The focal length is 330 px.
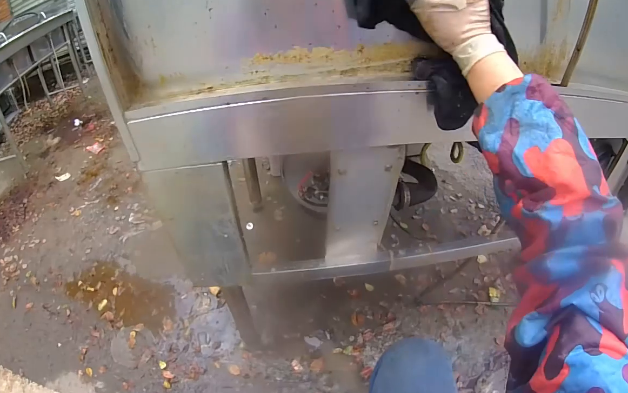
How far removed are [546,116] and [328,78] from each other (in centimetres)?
26.3

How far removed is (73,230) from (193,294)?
786mm

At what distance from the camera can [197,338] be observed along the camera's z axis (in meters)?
0.936

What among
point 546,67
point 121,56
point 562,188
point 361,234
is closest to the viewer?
point 562,188

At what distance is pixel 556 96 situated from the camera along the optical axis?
0.249 meters

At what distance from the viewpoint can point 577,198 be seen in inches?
8.63

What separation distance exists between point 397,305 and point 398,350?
20.20 inches

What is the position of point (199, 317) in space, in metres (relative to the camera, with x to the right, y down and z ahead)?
(-0.369, 0.399, 0.988)

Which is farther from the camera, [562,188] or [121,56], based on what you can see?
[121,56]

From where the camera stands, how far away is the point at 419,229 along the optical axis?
1.270 m

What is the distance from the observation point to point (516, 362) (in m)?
0.213

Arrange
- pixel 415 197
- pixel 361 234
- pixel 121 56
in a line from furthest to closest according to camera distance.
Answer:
pixel 415 197 → pixel 361 234 → pixel 121 56

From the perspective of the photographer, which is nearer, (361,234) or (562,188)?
(562,188)

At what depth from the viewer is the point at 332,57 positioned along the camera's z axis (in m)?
0.382

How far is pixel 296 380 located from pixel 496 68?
88.9 cm

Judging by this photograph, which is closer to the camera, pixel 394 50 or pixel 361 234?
pixel 394 50

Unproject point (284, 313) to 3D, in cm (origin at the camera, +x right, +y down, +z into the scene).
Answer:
(-8.9, 37.3, 100.3)

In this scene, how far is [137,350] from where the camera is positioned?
879mm

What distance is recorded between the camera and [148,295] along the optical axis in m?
1.040

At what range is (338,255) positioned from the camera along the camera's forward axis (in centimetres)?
61.2

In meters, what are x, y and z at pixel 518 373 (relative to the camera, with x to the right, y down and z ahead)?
(0.177, 0.148, 0.212)

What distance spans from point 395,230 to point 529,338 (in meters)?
1.062

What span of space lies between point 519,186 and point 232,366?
2.950 ft
